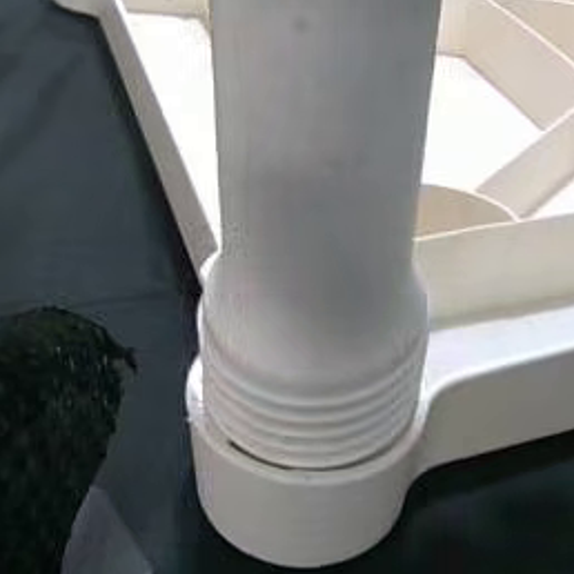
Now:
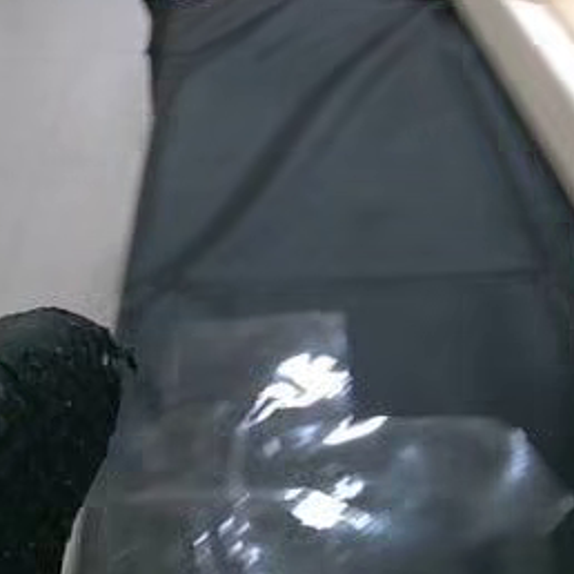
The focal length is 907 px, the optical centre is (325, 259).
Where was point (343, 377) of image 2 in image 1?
out of view
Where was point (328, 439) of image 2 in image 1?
out of view
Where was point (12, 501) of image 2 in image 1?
on the gripper
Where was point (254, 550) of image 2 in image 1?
out of view
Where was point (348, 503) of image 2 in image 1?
out of view
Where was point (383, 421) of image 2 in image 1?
out of view
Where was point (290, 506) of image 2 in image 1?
out of view
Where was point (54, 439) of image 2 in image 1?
on the gripper
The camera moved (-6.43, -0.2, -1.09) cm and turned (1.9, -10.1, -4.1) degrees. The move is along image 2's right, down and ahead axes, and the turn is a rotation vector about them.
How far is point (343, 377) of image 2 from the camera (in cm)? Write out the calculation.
Match in image 1: out of view, so can't triangulate
Depth: about 27.5 cm
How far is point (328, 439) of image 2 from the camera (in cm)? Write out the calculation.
Match in image 1: out of view, so can't triangulate
Depth: about 25.5 cm
